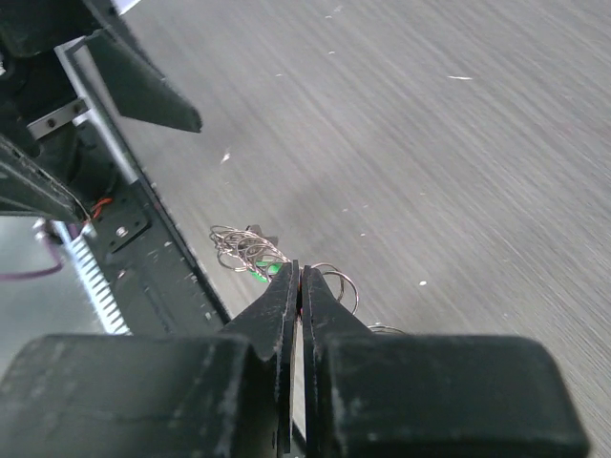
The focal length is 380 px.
1. How far is point (x=74, y=290) from where the picture was taken (inches)? Answer in JSON.
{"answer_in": 18.6}
2. Depth of point (x=537, y=235) from the viewer (inches)? Answer in JSON.
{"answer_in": 14.5}
3. How far away from the viewer does point (x=374, y=232) sit (inches)? Answer in JSON.
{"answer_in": 15.9}
4. So how far away from us is point (x=464, y=224) in this picture (inches)? Answer in JSON.
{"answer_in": 15.2}
5. Need the closer of point (x=335, y=59) and point (x=517, y=278) to the camera. Answer in JSON.
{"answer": "point (x=517, y=278)"}
